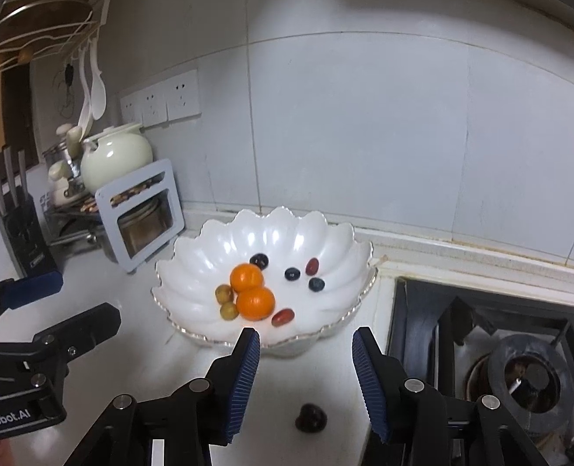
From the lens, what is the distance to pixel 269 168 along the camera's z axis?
0.456 metres

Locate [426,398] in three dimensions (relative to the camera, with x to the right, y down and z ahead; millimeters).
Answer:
(40, 48, 60)

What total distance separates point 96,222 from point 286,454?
1.632 feet

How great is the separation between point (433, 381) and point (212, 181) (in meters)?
0.493

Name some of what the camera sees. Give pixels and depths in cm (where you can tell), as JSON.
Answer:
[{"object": "white scalloped bowl", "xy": [196, 276], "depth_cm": 37.3}, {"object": "gas stove", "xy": [521, 375], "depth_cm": 15.4}, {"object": "black knife block", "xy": [24, 231]}]

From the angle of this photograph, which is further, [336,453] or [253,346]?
[336,453]

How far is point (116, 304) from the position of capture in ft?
1.205

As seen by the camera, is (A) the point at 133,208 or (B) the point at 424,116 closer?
(B) the point at 424,116

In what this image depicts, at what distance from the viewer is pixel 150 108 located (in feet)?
1.585

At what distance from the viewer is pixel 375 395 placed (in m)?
0.075

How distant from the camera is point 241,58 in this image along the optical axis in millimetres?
376

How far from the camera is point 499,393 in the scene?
0.145 metres

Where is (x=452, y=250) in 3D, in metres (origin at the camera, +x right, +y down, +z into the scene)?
(0.263, 0.022, 0.371)

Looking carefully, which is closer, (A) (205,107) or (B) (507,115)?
(B) (507,115)

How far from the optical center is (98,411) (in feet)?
0.655

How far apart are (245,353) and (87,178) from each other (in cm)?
51.3

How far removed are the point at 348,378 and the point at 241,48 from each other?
0.495m

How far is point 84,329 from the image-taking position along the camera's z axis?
0.313 ft
